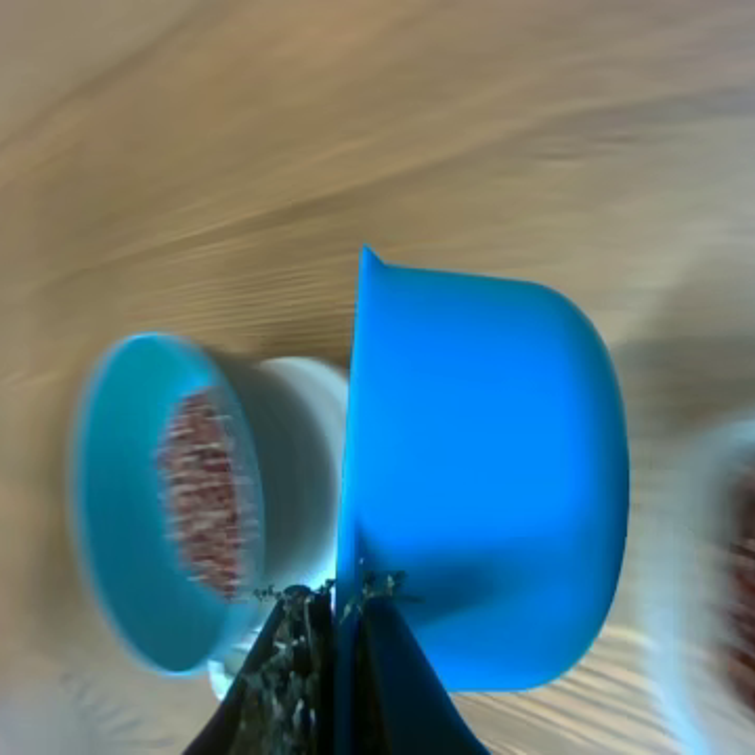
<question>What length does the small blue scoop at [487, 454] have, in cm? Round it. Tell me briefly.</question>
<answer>7 cm.</answer>
